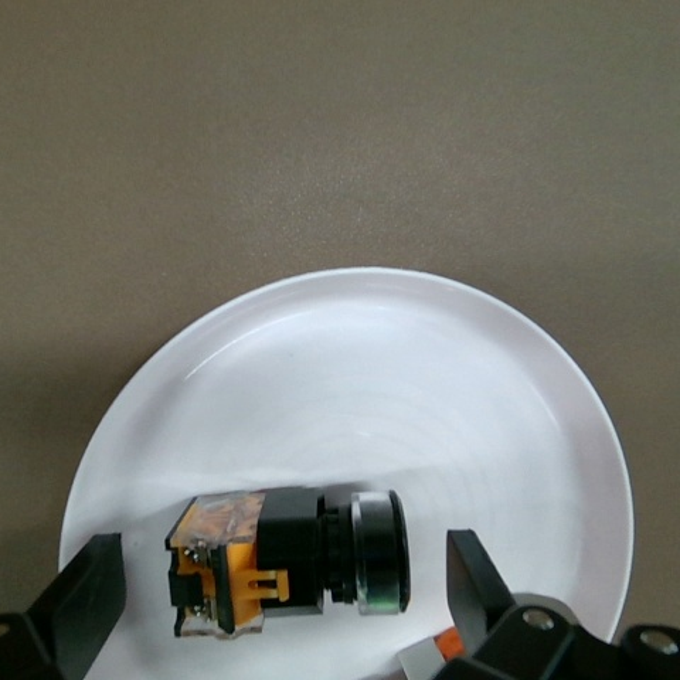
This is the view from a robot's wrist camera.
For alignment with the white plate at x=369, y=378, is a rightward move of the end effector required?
Yes.
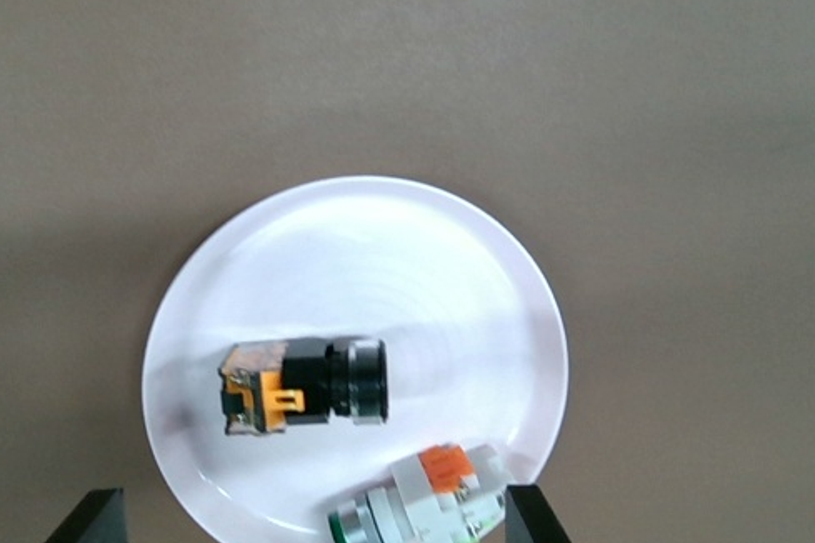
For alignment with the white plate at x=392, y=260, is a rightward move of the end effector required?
Yes.
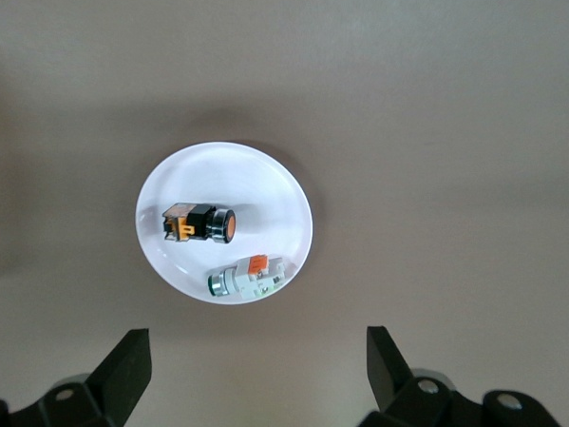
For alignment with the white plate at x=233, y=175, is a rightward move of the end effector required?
No.
